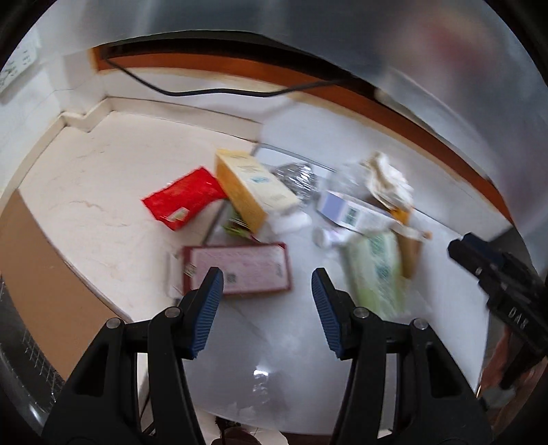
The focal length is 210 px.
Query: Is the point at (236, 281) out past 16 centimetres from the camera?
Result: yes
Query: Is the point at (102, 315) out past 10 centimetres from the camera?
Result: yes
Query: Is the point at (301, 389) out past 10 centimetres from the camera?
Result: yes
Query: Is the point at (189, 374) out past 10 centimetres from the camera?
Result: yes
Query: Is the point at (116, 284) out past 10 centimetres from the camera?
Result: yes
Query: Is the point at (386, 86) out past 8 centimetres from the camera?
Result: yes
